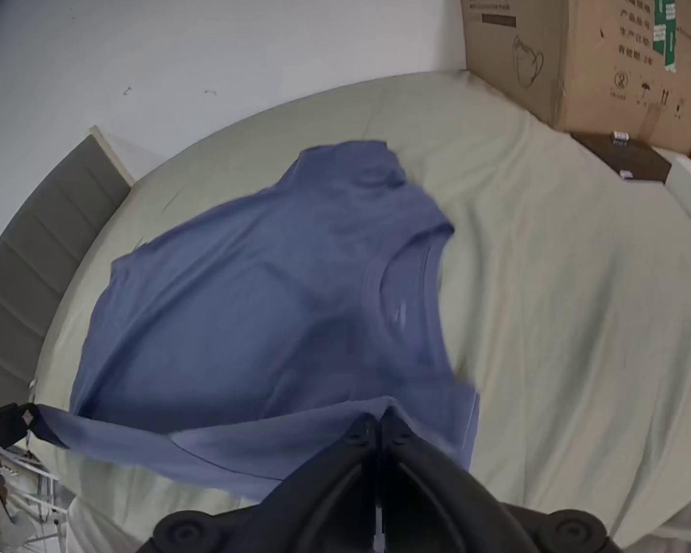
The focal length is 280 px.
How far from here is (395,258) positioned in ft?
0.928

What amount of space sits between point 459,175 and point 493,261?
0.518ft

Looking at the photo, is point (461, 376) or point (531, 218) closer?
point (461, 376)

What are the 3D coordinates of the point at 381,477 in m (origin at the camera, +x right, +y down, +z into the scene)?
(0.011, 0.068, 0.077)

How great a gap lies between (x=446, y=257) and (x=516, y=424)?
17.0cm

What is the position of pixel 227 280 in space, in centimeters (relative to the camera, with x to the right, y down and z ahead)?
(-15.3, 0.2, 34.1)

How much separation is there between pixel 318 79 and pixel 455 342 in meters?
0.994

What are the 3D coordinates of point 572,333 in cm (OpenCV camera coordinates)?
(19.5, 4.5, 18.0)

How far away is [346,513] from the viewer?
58 mm

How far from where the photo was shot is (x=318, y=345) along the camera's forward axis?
0.244m

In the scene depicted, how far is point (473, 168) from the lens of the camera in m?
0.348

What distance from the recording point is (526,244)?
24.8 cm

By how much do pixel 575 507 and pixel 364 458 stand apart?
0.192 m

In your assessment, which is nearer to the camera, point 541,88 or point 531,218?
point 531,218

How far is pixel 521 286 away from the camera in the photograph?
222mm

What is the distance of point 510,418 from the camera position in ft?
0.525

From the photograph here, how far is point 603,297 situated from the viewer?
187mm

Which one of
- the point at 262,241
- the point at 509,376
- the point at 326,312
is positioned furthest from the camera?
the point at 262,241

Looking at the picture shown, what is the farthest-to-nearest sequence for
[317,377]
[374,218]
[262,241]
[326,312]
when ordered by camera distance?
[262,241] > [374,218] > [326,312] > [317,377]

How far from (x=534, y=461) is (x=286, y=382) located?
0.213 m

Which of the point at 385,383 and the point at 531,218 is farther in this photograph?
the point at 531,218

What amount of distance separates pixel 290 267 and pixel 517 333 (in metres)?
0.247

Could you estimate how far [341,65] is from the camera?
79.0cm
